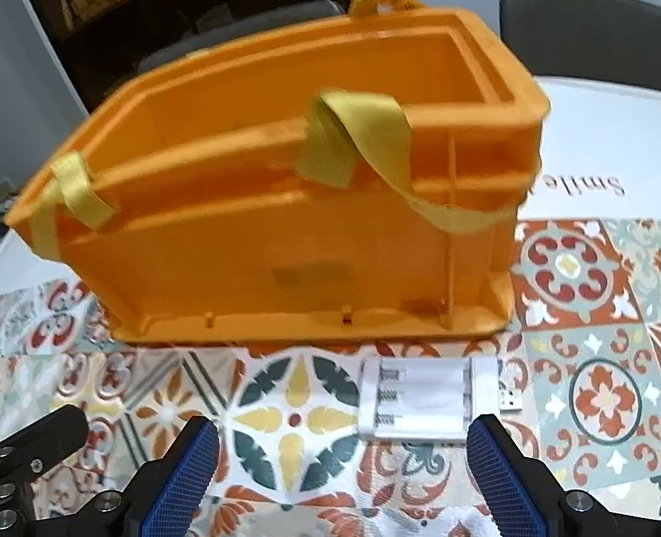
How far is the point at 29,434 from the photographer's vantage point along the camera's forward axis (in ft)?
0.332

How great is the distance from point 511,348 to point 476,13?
2.743 ft

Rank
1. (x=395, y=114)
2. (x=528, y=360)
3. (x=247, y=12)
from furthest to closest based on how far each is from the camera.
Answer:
(x=247, y=12) > (x=528, y=360) > (x=395, y=114)

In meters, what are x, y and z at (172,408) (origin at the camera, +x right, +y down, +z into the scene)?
(-0.107, 0.091, 0.238)

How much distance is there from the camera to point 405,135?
0.122 metres

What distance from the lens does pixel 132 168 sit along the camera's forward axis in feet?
0.508

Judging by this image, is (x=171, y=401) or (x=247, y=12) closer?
(x=171, y=401)

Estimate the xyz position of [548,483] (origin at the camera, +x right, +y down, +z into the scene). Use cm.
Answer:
(5.1, 4.8, 7.1)

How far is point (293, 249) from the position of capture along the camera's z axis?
0.632ft

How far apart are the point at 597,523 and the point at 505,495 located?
0.027 metres

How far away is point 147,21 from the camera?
1.130 metres

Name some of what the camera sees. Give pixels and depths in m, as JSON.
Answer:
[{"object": "white battery holder", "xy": [415, 399], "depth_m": 0.200}]

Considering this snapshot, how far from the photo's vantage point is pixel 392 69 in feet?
0.882

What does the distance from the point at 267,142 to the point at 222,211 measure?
0.043 metres

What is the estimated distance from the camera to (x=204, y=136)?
1.084ft

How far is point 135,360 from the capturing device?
0.272 m

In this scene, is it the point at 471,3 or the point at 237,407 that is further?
the point at 471,3

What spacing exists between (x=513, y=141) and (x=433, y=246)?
0.216 feet
